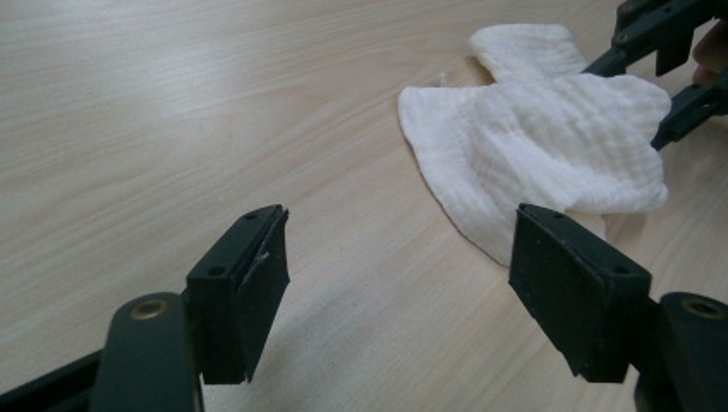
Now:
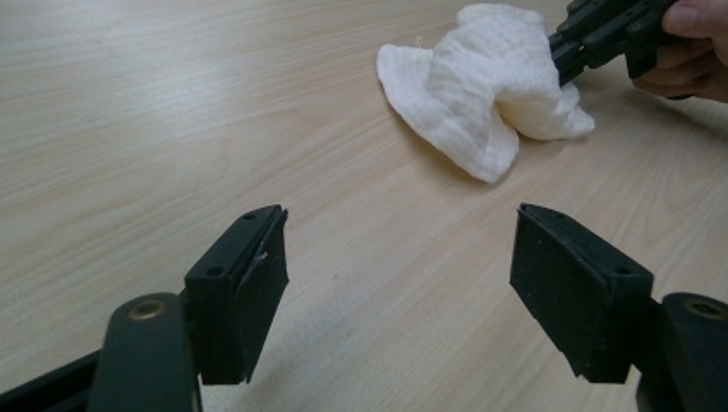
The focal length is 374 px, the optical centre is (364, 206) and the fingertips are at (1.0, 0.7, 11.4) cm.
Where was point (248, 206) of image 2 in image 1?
[251, 181]
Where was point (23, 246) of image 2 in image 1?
[28, 217]
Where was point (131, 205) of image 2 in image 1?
[134, 179]
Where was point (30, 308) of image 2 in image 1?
[36, 276]
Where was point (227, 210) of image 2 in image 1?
[231, 184]
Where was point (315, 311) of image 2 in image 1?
[319, 282]
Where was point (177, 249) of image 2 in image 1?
[181, 222]
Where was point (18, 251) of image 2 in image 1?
[23, 222]
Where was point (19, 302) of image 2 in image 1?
[26, 271]
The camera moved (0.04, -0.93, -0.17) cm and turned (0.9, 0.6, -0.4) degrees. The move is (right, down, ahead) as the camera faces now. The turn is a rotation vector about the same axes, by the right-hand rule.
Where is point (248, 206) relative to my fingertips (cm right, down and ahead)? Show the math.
Match in image 1: (251, 181)
Lens distortion: small
With the camera's turn undone = (251, 181) rotated by (-0.9, -0.6, 0.4) degrees = (247, 186)
Parallax in y = 186 - 206 = -20 px
Pixels from centre = 186 - 206 = -20 px
Depth = (focal length × move down - pixels from centre × move ahead) / parallax = (374 × (-0.93) - (-20) × (-0.17)) / (-20) = (-347.82 - 3.4) / (-20) = -351.22 / (-20) = 17.6 cm
Right of the camera = (x - centre x) × depth / focal length = (248 - 364) × 17.6 / 374 = -5.5 cm
Down from the camera = (y - centre y) × depth / focal length = (206 - 206) × 17.6 / 374 = 0.0 cm
From the fingertips = (right, down, depth) - fingertips = (-5.5, 0.0, 17.6) - (1.0, 0.7, 11.4) = (-6.5, -0.7, 6.2) cm
Between the fingers? no
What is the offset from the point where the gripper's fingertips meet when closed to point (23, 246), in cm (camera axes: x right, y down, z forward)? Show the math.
Match in image 1: (28, 217)
Lens distortion: small
With the camera's turn undone = (28, 217) rotated by (-0.9, -0.6, 0.4) degrees = (21, 221)
Parallax in y = 221 - 246 = -25 px
Pixels from centre = 221 - 206 = 15 px
Depth = (focal length × move down - pixels from centre × move ahead) / parallax = (374 × (-0.93) - 15 × (-0.17)) / (-25) = (-347.82 - (-2.55)) / (-25) = -345.27 / (-25) = 13.8 cm
Right of the camera = (x - centre x) × depth / focal length = (23 - 364) × 13.8 / 374 = -12.6 cm
Down from the camera = (y - centre y) × depth / focal length = (246 - 206) × 13.8 / 374 = 1.5 cm
From the fingertips = (right, down, depth) - fingertips = (-12.6, 1.5, 13.8) - (1.0, 0.7, 11.4) = (-13.6, 0.8, 2.4) cm
Between the fingers? no
